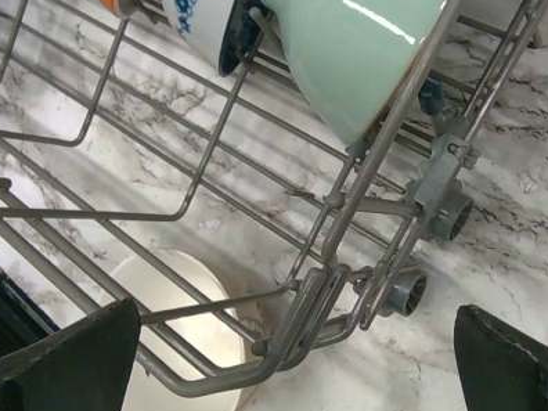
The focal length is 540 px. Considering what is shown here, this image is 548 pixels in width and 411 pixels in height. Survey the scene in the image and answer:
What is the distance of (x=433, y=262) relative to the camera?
298mm

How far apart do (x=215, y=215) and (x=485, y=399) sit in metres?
0.279

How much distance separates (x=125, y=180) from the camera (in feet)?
1.389

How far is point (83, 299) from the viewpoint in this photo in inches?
8.38

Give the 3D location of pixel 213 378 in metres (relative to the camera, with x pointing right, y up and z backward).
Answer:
(-0.020, -0.058, -0.180)

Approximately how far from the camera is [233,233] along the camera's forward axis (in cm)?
36.9

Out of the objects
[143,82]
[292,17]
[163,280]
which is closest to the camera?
[292,17]

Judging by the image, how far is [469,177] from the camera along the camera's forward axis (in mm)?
290

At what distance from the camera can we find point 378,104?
19.5 cm

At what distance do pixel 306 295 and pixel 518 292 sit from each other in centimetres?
16.2

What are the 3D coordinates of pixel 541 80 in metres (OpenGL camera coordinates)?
(0.139, 0.064, -0.275)

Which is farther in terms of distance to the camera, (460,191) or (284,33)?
(460,191)

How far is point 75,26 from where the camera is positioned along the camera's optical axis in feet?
1.508

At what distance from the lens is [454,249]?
29.2 cm

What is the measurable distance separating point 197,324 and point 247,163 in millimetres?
122

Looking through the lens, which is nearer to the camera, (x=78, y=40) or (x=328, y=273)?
(x=328, y=273)

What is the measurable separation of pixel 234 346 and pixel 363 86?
0.729 feet

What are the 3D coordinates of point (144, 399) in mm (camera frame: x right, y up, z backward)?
(-81, -122, -339)

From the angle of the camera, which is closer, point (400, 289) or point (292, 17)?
point (292, 17)

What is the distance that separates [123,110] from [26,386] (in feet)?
1.169

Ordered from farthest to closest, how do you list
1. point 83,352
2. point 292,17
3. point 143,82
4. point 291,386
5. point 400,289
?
point 143,82 > point 291,386 > point 400,289 > point 292,17 > point 83,352

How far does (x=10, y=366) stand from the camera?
0.102 metres

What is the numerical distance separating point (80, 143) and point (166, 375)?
1.002 feet
